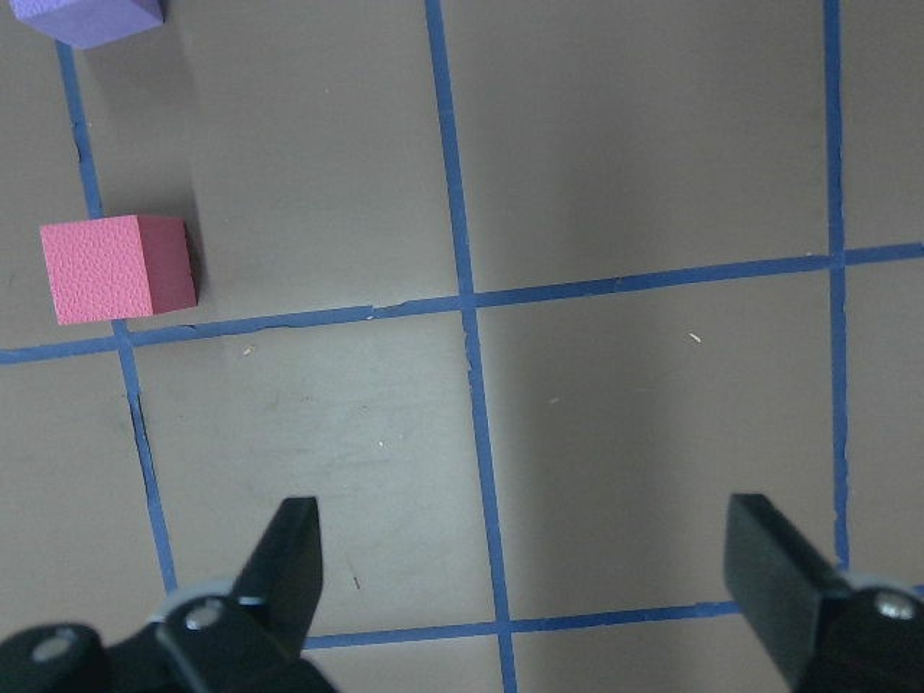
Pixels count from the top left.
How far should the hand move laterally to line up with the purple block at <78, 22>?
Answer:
Left 24.7cm
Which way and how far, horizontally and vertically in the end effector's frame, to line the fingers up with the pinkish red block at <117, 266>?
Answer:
Left 22.5cm / up 3.4cm
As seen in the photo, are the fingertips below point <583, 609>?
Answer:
No
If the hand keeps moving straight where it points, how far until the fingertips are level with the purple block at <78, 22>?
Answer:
26.7cm
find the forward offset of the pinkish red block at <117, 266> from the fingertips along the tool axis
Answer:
24.1cm
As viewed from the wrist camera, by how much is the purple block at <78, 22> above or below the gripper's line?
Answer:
Up 17.4cm
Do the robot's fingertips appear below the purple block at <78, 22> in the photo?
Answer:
Yes
